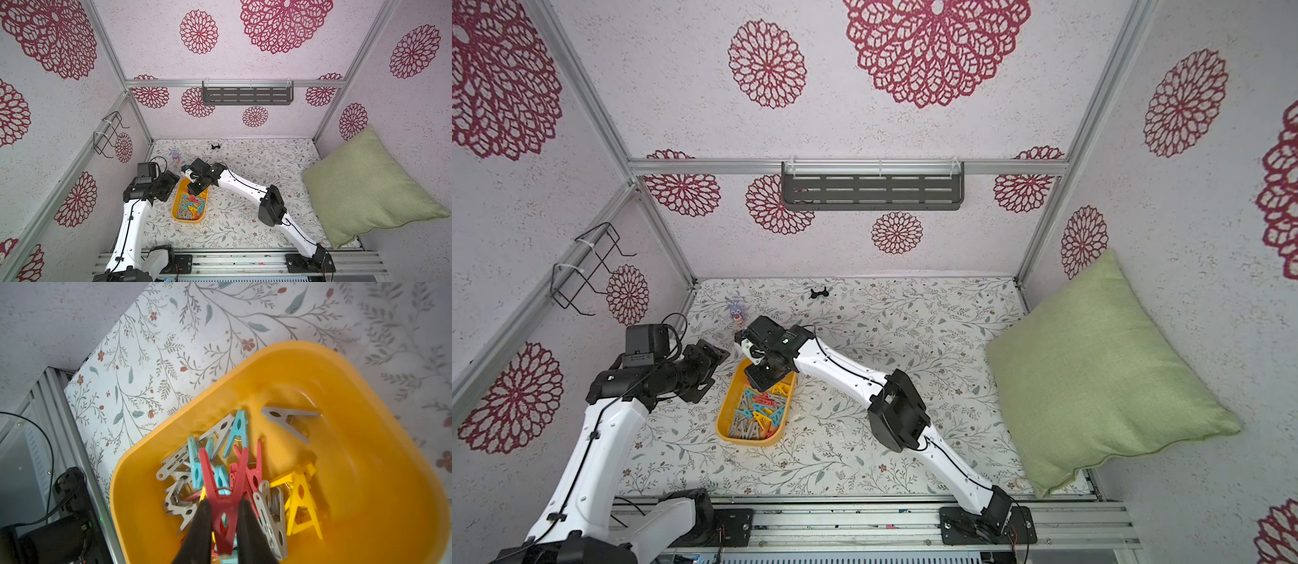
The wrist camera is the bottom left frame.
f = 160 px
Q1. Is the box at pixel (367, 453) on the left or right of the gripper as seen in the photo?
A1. Horizontally, the box at pixel (367, 453) is offset from the gripper to the right.

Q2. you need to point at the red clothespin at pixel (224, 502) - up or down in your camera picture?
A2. The gripper, to aim squarely at the red clothespin at pixel (224, 502), must move in the image up.

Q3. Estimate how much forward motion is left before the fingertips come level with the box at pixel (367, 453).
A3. Counting only the direction the gripper points, the box at pixel (367, 453) is ahead of the jaw tips by 52 millimetres.

